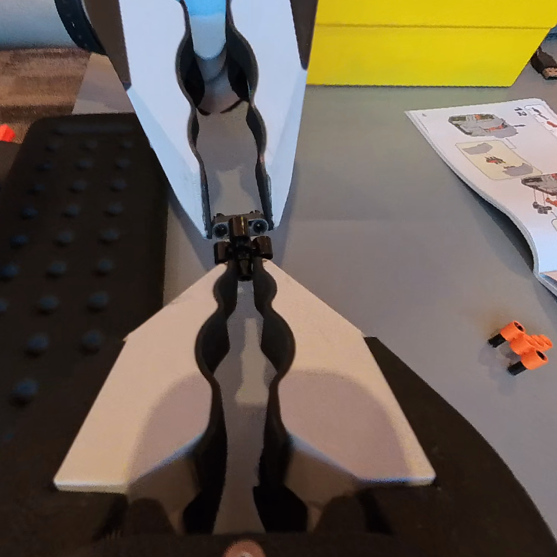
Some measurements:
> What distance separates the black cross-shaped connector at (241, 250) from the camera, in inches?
The depth is 6.0 inches.
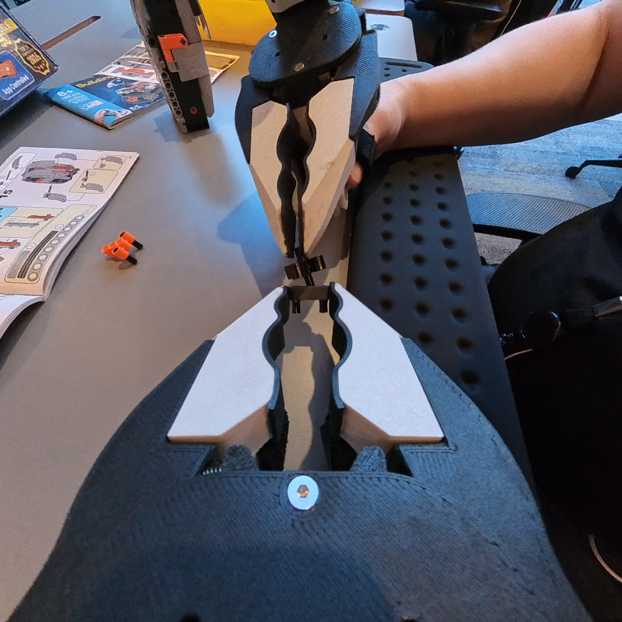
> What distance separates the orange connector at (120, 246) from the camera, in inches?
The depth is 7.9 inches.
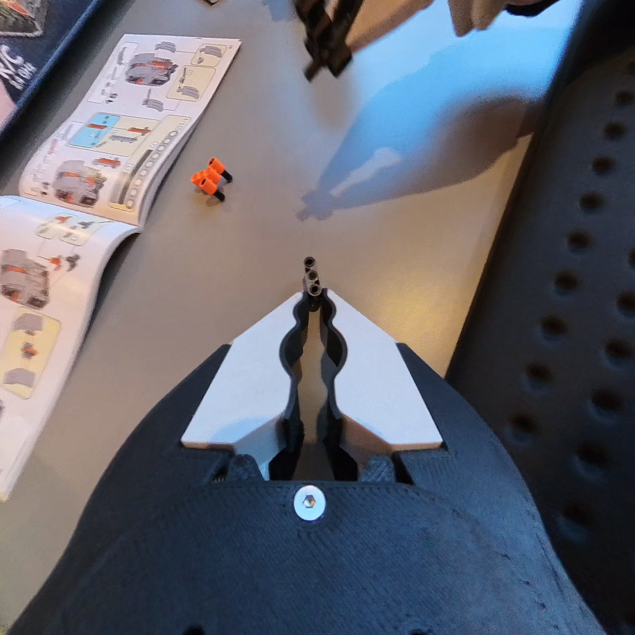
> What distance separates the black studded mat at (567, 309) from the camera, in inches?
The depth is 4.5 inches.
